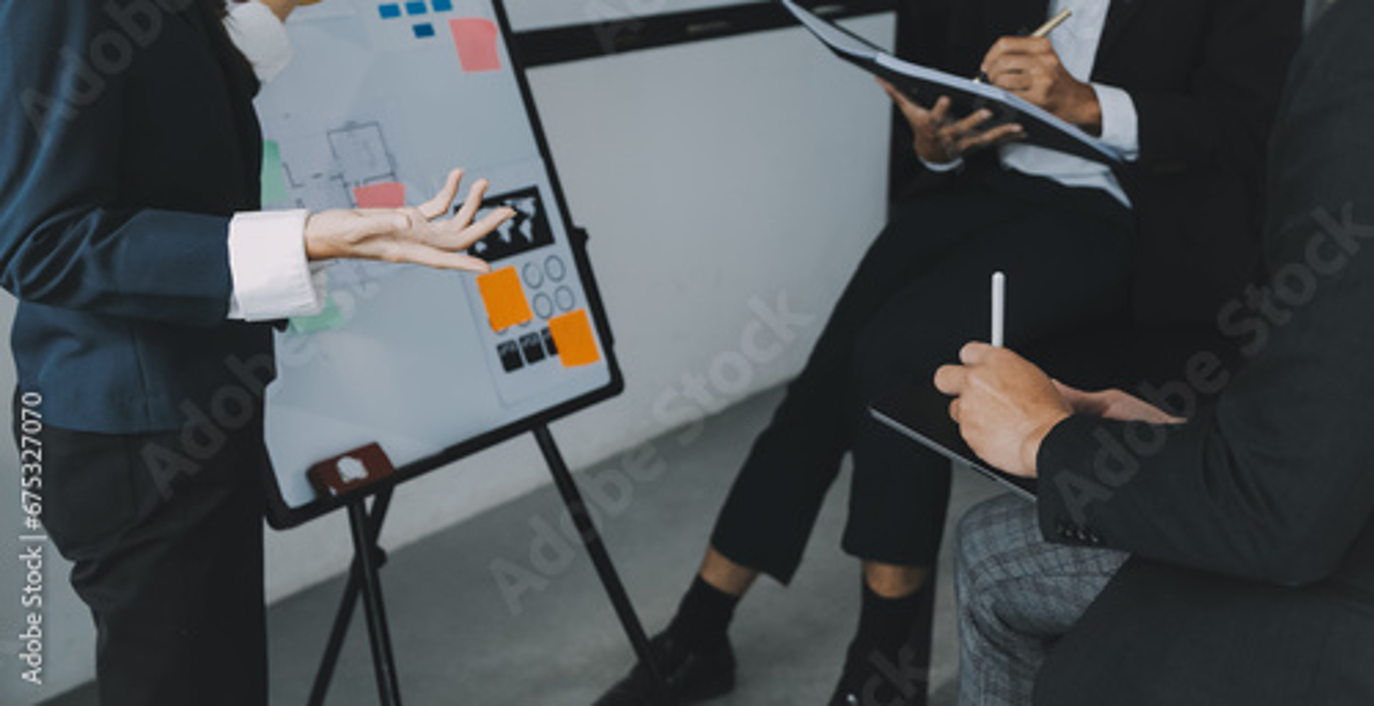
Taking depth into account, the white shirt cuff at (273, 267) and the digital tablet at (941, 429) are 0.70 m apart.
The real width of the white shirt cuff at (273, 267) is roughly 0.11 m.
